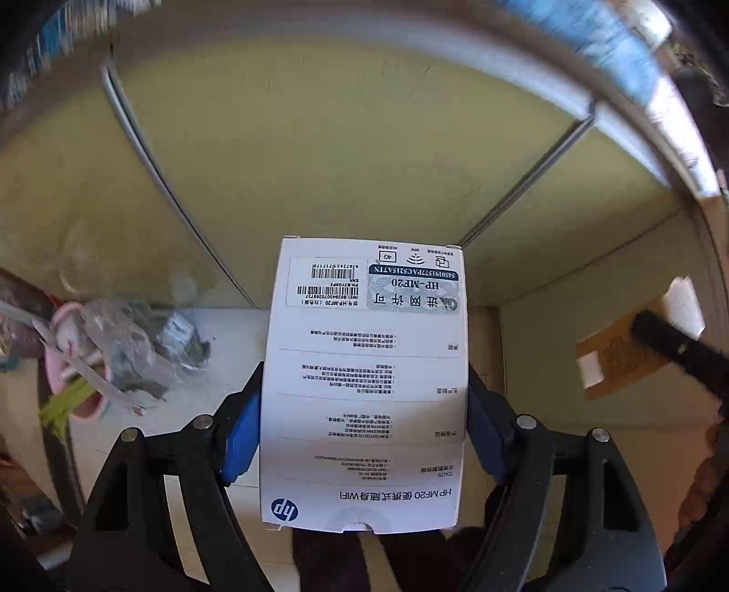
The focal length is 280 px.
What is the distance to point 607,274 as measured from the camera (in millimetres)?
379

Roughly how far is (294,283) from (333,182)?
0.15m

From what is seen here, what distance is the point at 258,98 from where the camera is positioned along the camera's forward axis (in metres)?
0.13

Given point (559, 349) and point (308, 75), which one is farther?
point (559, 349)

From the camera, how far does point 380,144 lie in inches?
7.16

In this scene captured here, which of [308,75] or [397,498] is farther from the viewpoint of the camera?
[308,75]

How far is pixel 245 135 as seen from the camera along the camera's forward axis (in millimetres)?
157

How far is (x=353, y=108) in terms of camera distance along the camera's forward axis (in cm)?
14.7

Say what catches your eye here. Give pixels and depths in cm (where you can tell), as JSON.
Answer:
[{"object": "brown package", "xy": [619, 354]}, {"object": "white HP box", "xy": [364, 319], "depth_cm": 9.8}]

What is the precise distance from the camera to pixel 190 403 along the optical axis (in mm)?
579

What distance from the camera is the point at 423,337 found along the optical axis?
98mm

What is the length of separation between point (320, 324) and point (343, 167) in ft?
0.51

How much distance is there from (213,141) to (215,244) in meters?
0.18

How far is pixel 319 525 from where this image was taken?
72 millimetres

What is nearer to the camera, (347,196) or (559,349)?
(347,196)

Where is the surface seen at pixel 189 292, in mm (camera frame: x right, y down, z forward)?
(-358, -5, 494)

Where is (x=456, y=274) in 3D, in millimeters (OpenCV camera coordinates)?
(35, -8, 105)

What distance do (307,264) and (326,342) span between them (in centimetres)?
3.0
